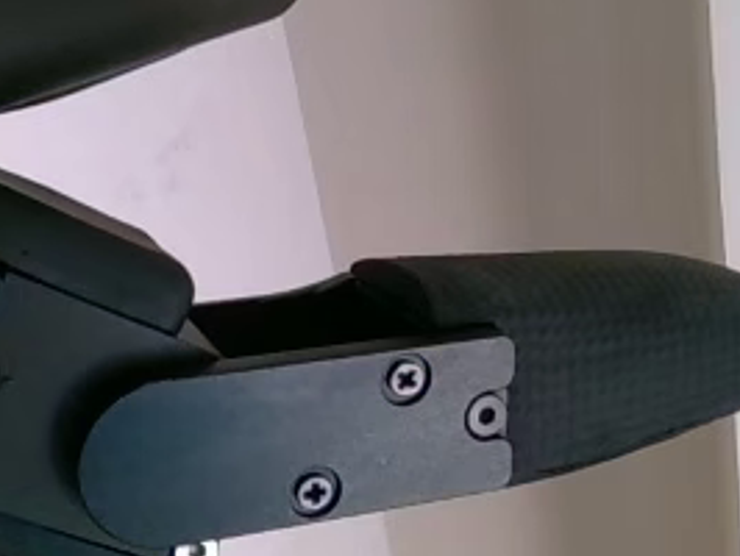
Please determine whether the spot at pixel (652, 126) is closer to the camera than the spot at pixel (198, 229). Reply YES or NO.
NO
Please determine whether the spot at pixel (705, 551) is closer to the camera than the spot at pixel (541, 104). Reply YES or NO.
NO
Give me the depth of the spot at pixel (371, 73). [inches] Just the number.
23.8
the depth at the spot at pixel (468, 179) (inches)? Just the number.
24.6
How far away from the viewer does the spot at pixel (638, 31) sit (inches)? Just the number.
22.8
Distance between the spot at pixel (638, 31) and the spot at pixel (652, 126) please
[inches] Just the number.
2.0
